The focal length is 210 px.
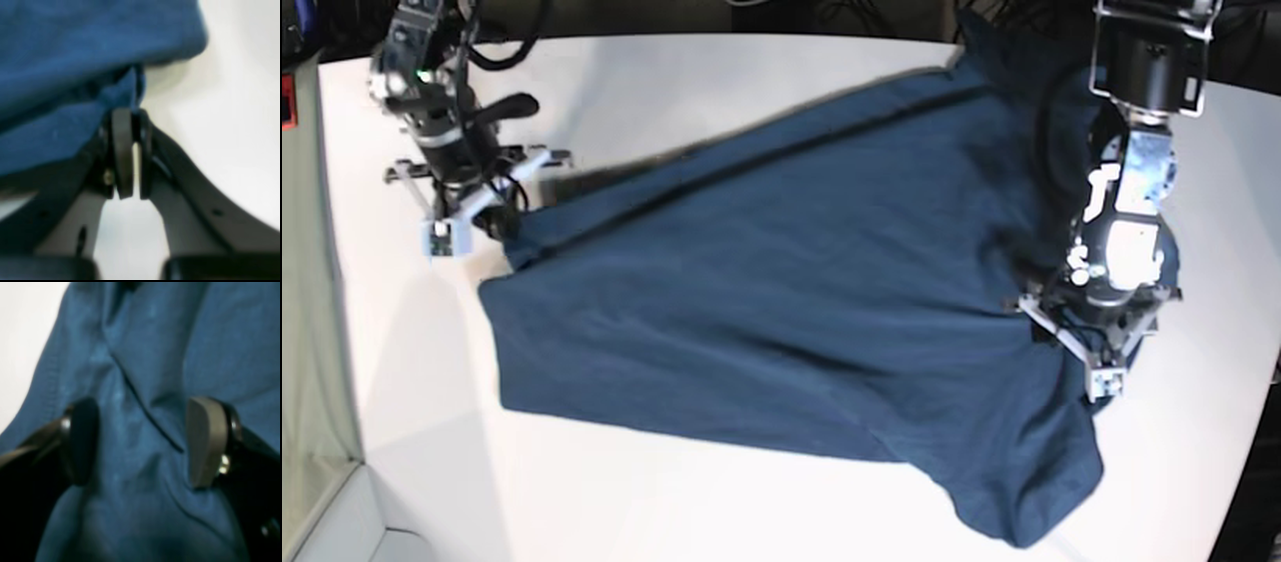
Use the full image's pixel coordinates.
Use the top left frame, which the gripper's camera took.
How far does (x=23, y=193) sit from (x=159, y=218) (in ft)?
0.30

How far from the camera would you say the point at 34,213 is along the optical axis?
5.6cm

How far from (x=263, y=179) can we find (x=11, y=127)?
0.580 feet

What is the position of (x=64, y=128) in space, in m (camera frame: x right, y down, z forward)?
(-0.050, -0.008, 0.140)

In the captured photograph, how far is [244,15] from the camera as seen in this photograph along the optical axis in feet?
0.56

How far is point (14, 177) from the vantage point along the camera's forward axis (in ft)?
0.43

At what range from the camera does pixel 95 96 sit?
147mm

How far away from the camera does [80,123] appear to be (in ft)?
0.46

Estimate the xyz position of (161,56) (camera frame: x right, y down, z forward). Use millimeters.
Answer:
(15, -57, 147)

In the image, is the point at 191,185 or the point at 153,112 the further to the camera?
the point at 153,112

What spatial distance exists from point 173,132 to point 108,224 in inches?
3.07

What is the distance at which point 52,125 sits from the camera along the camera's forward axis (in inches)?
5.55

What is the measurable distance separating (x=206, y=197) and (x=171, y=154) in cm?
2.4

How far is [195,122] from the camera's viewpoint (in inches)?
6.15

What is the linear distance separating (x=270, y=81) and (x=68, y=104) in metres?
0.15

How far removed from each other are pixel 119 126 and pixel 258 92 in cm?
12.0

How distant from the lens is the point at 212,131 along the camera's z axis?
15.6 cm

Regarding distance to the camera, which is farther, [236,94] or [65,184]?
[236,94]

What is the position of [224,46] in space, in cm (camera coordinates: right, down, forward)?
(6.5, -7.2, 16.7)

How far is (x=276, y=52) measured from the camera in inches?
6.60
